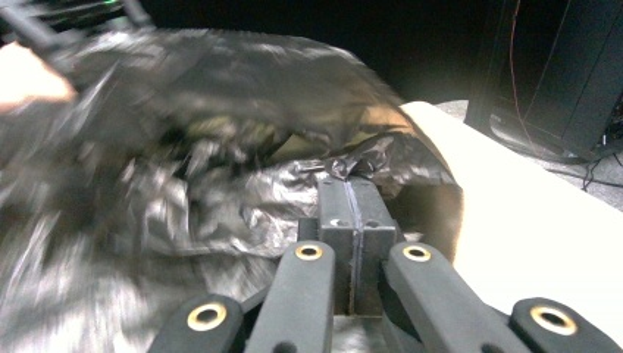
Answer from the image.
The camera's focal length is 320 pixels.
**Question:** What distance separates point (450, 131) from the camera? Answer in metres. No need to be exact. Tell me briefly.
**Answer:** Point (450, 131) is at a depth of 0.55 metres.

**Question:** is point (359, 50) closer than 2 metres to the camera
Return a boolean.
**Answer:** true

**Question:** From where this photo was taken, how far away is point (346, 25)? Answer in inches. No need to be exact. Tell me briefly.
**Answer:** Point (346, 25) has a depth from the camera of 46 inches.

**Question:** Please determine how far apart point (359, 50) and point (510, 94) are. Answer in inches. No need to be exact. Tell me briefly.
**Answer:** The distance separating point (359, 50) and point (510, 94) is roughly 31 inches.

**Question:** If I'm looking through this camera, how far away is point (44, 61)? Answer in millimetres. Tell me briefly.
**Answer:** Point (44, 61) has a depth from the camera of 171 millimetres.

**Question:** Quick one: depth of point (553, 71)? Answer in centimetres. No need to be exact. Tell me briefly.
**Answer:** Point (553, 71) lies at roughly 132 centimetres from the camera.

